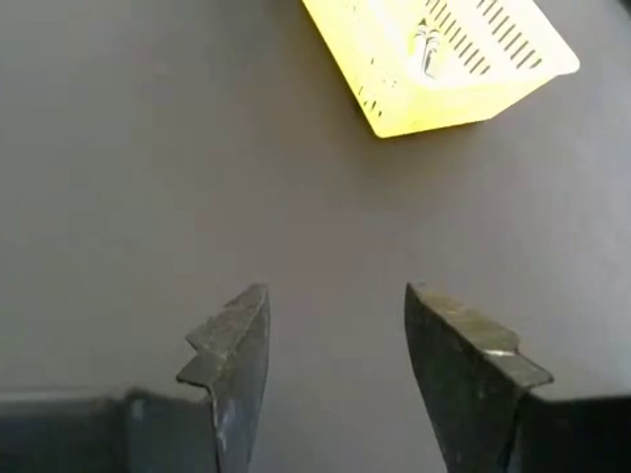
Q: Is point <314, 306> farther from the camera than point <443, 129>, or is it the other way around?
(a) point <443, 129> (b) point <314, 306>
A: a
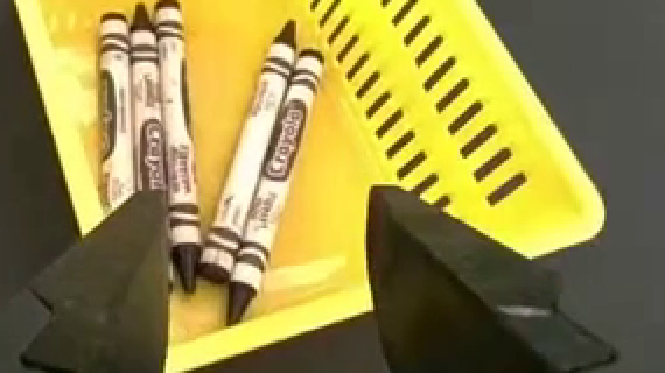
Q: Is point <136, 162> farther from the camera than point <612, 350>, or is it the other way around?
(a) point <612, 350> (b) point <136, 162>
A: b
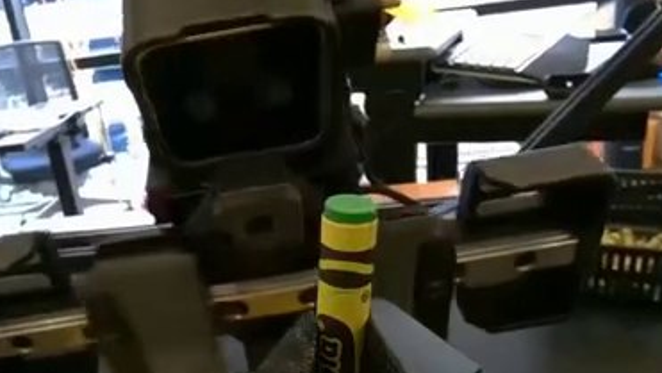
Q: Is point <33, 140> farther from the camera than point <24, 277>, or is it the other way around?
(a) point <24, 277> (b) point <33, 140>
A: b
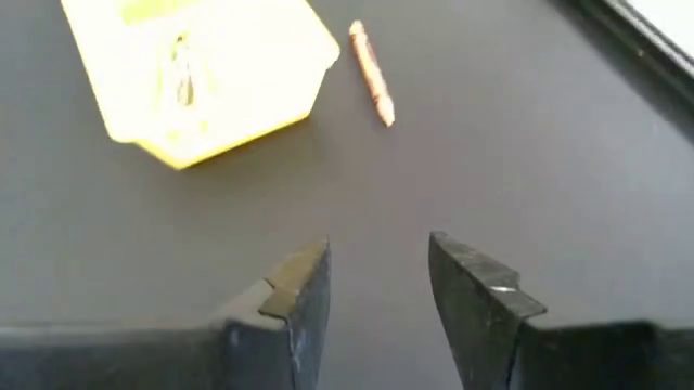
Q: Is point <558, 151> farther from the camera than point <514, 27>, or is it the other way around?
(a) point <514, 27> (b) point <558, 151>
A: a
